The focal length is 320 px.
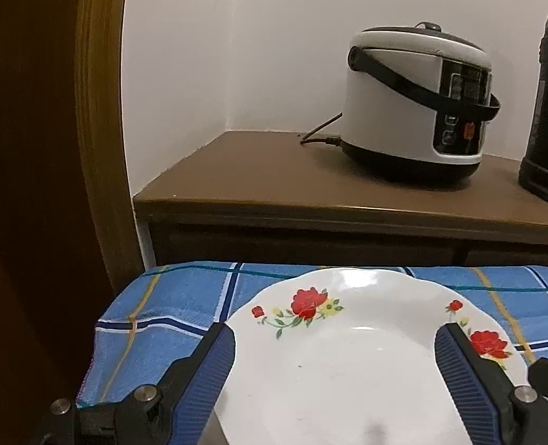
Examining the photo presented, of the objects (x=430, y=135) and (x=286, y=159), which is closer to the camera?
(x=430, y=135)

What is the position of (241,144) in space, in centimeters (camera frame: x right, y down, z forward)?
(-6.1, -14.0, 57.1)

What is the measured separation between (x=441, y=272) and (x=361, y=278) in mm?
116

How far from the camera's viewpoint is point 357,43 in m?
0.364

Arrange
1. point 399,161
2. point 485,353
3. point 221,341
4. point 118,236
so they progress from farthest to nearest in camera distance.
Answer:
point 399,161
point 118,236
point 485,353
point 221,341

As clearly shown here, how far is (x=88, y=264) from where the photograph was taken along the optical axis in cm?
28.5

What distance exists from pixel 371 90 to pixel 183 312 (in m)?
0.319

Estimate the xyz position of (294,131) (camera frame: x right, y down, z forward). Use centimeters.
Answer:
(4.0, -20.2, 69.8)

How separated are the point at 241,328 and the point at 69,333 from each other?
30.7cm

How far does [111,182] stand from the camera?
0.285 m

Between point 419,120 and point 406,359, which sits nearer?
point 406,359

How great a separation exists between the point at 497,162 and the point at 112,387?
0.758 m

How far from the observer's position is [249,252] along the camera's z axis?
35.1 centimetres

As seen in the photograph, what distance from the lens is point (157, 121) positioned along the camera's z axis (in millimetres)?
375

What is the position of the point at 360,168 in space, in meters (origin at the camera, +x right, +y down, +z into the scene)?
(0.123, -0.079, 0.449)

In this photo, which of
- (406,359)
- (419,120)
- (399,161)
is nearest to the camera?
(406,359)

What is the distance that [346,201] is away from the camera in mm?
334

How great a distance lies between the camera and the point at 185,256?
367 millimetres

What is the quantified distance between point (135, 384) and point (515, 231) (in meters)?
0.405

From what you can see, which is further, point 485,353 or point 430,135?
point 430,135

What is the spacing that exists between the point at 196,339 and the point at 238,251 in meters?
0.147

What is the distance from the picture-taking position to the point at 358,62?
0.358 metres

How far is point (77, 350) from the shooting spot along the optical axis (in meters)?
0.353
